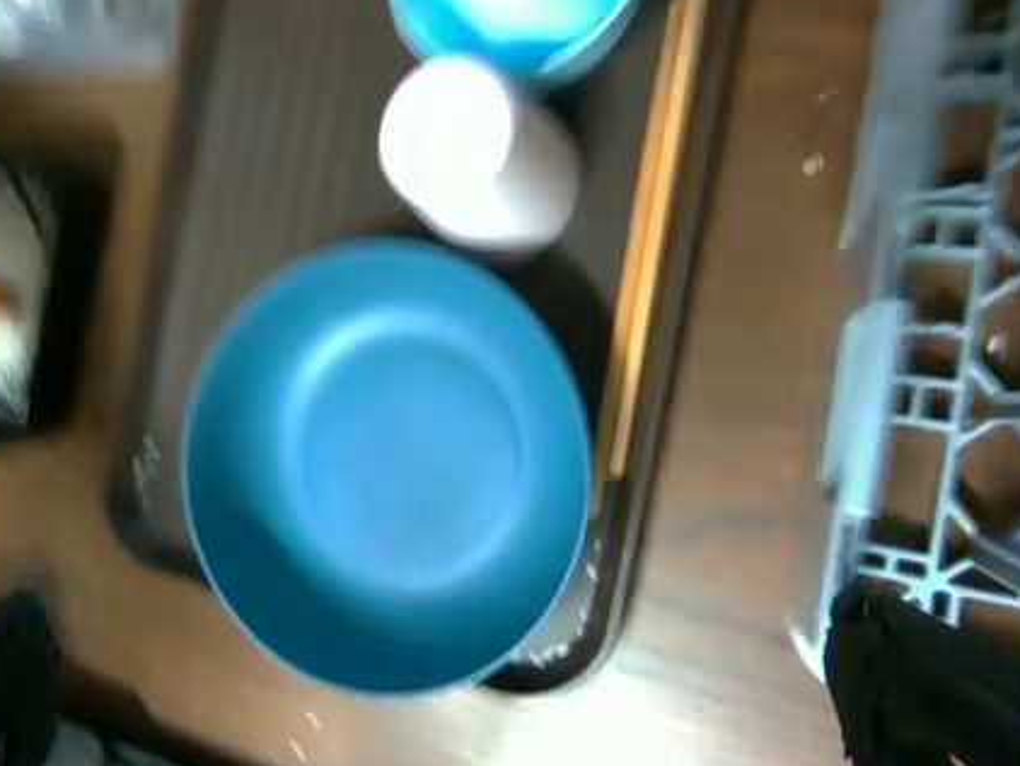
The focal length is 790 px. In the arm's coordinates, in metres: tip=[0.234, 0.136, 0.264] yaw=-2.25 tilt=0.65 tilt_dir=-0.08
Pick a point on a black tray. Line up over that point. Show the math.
Black tray: at (296, 61)
Where the gripper would land: (671, 504)
Offset right in the image ≈ -0.193 m
Offset up in the image ≈ 0.237 m
Image right, in the arm's axes = (cos(yaw), sin(yaw)) = (cos(-2.25), sin(-2.25)) = (-0.628, -0.778)
Image up, in the arm's axes = (-sin(yaw), cos(yaw)) = (0.778, -0.628)
Move = offset right × image right + offset up × image up = -0.193 × (-0.628, -0.778) + 0.237 × (0.778, -0.628) = (0.306, 0.001) m
New position = tip + move = (0.234, 0.136) + (0.306, 0.001) = (0.540, 0.137) m
Distance to move = √(0.306² + 0.001²) = 0.306 m
Lined up before the move (within 0.02 m)? 0.306 ≥ 0.02, so no
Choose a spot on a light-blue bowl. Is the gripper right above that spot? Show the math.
Light-blue bowl: at (542, 64)
Where the gripper would land: (671, 504)
Offset right in the image ≈ -0.045 m
Offset up in the image ≈ 0.193 m
Image right, in the arm's axes = (cos(yaw), sin(yaw)) = (cos(-2.25), sin(-2.25)) = (-0.628, -0.778)
Image up, in the arm's axes = (-sin(yaw), cos(yaw)) = (0.778, -0.628)
Move = offset right × image right + offset up × image up = -0.045 × (-0.628, -0.778) + 0.193 × (0.778, -0.628) = (0.178, -0.086) m
New position = tip + move = (0.234, 0.136) + (0.178, -0.086) = (0.412, 0.050) m
Distance to move = √(0.178² + (-0.086)²) = 0.198 m
Lined up (within 0.02 m)? 0.198 ≥ 0.02, so no
